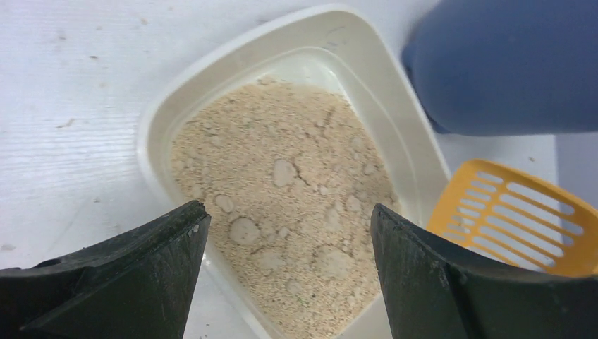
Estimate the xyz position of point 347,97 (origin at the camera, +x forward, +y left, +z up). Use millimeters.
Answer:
(390, -64, 97)

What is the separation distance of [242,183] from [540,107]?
12.60 inches

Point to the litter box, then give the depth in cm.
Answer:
(151, 135), 22.9 cm

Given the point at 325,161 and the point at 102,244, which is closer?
the point at 102,244

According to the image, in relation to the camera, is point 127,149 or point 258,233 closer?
point 127,149

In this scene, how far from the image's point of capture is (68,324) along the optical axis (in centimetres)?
6.3

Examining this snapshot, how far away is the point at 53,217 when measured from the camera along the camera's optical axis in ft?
0.854

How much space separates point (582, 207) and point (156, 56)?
0.367 meters

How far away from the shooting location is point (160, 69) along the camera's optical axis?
297mm

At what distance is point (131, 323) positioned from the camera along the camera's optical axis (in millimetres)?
83

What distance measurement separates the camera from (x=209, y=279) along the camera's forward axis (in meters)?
0.320

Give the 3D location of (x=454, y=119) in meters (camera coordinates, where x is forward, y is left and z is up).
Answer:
(0.408, -0.212, 0.072)

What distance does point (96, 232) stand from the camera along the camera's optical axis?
27.5 cm

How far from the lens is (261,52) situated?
0.301 metres

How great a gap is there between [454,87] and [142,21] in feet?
1.157

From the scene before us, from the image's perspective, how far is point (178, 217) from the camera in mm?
116

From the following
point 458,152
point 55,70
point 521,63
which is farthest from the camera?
point 458,152

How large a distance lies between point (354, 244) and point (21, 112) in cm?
35.5
